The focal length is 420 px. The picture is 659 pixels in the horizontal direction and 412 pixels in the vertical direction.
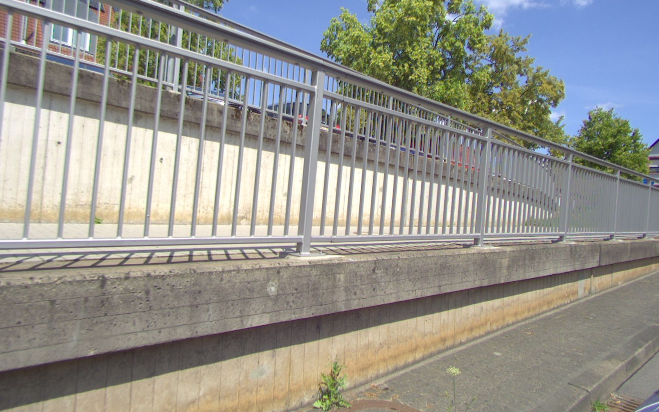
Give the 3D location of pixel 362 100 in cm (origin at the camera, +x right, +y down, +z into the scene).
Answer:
(24, -75, 318)

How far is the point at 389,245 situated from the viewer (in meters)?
3.92

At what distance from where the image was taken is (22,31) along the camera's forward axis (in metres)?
1.73

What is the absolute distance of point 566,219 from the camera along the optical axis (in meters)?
6.25

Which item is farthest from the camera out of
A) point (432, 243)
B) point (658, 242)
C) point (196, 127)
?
point (658, 242)

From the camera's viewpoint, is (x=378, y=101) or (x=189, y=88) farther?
(x=378, y=101)

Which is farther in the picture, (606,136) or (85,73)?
(606,136)

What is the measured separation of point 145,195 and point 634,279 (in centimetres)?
869

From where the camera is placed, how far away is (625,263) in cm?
802

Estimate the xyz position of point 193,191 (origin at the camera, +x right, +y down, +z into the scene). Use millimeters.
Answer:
(-1986, -200, 6037)

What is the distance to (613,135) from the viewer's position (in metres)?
31.8

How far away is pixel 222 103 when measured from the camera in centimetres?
620

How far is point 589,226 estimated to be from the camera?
695cm

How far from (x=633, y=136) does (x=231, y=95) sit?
123 feet

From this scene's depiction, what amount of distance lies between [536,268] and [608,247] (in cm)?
274

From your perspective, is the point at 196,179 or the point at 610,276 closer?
the point at 196,179

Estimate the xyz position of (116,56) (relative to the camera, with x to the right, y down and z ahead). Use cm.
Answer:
(-105, -70, 201)

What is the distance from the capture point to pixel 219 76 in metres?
2.32

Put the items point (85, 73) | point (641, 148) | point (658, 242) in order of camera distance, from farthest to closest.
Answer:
point (641, 148) → point (658, 242) → point (85, 73)

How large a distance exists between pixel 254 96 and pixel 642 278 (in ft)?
29.4

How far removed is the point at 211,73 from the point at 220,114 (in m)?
3.95

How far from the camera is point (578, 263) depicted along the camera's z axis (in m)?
6.03

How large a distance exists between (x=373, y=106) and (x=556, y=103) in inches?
912
